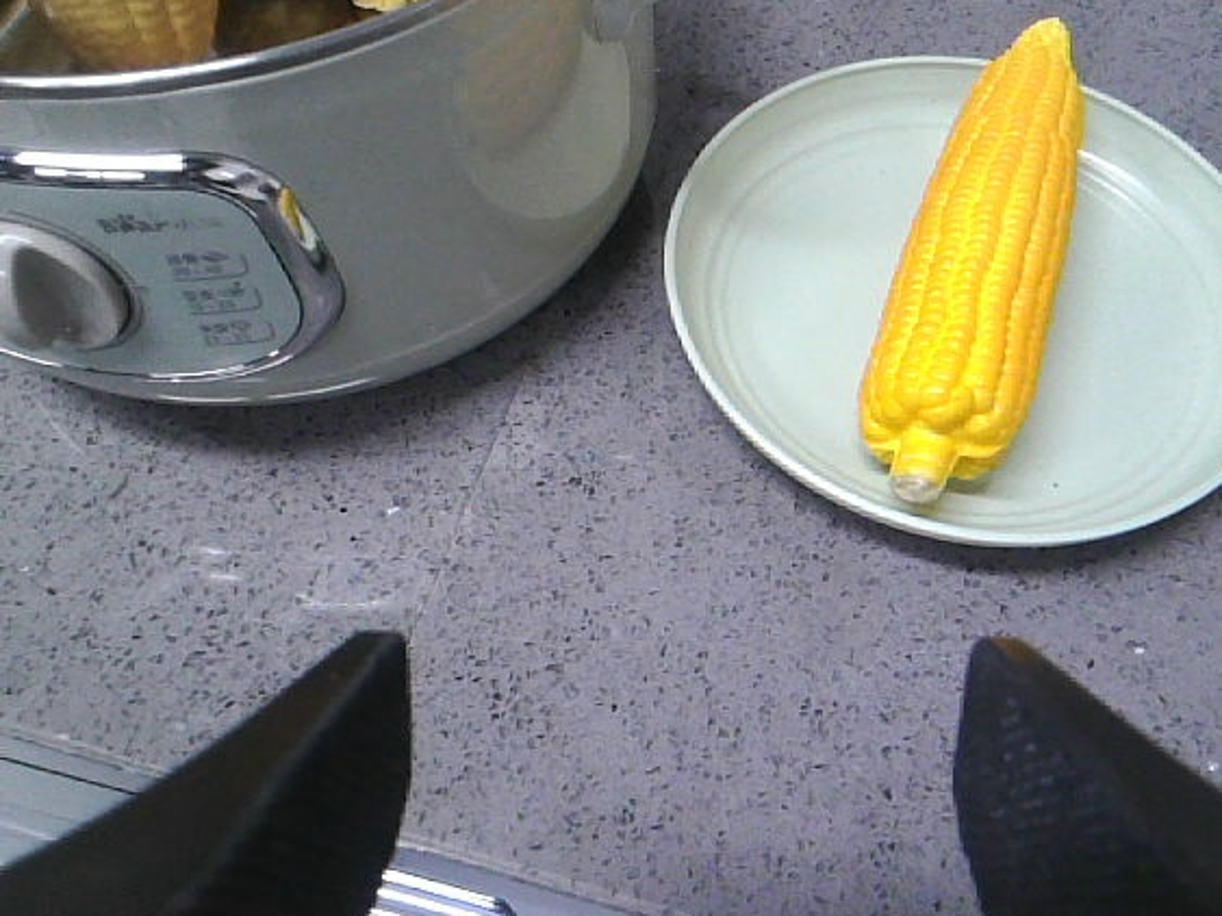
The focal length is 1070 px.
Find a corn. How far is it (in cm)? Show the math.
Location: (947, 387)
Endpoints: (908, 239), (1056, 282)
Span in the image = √((1056 - 908)² + (282 - 239)²) = 154 px
Physical span ≈ 4.6 cm
Depth = focal length · physical span / span in the image = 1070 · 4.6 / 154 = 32.0 cm
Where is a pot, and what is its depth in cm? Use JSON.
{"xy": [311, 218], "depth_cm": 25.9}
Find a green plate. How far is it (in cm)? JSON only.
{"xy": [1168, 348], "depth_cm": 35.3}
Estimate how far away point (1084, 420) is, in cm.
34.1
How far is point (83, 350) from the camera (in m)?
0.274
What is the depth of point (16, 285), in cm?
24.5
